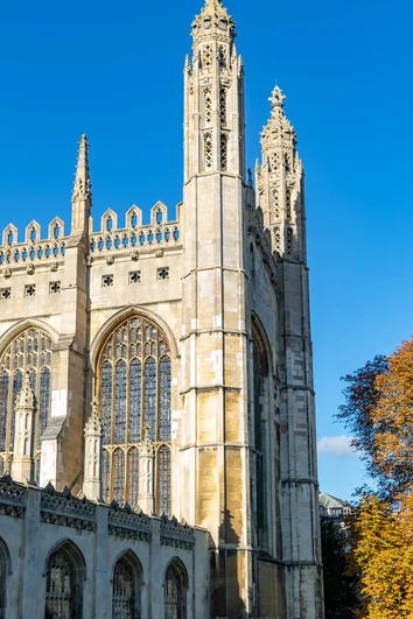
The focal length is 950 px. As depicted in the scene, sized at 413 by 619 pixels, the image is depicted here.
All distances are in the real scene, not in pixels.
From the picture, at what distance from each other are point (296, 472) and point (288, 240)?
11.6 metres

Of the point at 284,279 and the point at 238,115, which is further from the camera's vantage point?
the point at 284,279

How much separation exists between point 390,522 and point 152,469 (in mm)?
9644

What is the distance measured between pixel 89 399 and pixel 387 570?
41.4ft

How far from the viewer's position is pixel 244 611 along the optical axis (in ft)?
99.2

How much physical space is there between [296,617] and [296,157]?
22372 millimetres

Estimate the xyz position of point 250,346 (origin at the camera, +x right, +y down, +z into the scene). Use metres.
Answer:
(1.59, 1.36, 34.49)

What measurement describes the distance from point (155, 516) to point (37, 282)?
14.2 m

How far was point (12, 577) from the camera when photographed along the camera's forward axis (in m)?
19.1

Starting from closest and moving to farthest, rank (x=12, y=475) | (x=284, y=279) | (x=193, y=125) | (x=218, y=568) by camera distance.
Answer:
(x=12, y=475), (x=218, y=568), (x=193, y=125), (x=284, y=279)

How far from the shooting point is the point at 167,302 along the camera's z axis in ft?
117

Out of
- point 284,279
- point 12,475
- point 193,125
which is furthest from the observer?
point 284,279

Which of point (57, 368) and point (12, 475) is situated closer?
point (12, 475)

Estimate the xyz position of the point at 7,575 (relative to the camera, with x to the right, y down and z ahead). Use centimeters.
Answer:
(-399, 534, 1901)

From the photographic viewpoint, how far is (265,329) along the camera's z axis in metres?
40.3

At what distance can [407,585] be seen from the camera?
30.6 m

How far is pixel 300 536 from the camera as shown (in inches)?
1587

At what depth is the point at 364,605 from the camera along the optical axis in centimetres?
3399

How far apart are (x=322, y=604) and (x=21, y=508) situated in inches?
951

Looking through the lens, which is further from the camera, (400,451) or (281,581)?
(281,581)

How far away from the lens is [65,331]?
35.9 metres

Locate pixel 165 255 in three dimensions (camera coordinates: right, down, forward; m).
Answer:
(-1.59, -2.06, 36.36)

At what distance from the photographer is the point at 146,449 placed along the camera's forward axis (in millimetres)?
26928
